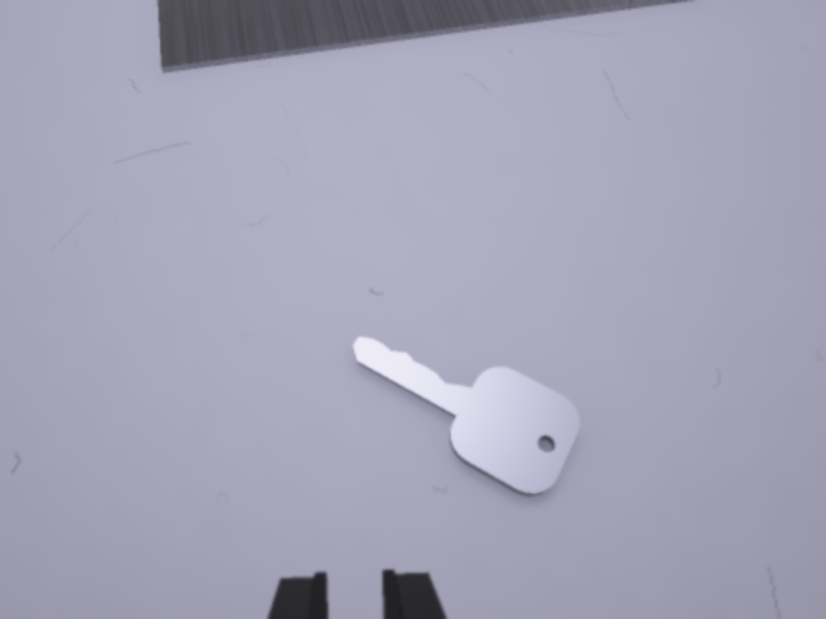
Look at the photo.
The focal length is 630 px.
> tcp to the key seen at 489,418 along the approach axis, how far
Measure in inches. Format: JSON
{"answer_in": 2.0}
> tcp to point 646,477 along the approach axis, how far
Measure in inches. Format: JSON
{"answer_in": 1.7}
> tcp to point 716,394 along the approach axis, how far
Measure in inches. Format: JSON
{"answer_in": 2.1}
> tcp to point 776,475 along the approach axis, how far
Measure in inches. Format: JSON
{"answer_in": 1.7}
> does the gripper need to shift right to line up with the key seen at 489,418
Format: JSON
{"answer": true}
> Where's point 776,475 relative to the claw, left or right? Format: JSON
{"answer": "right"}
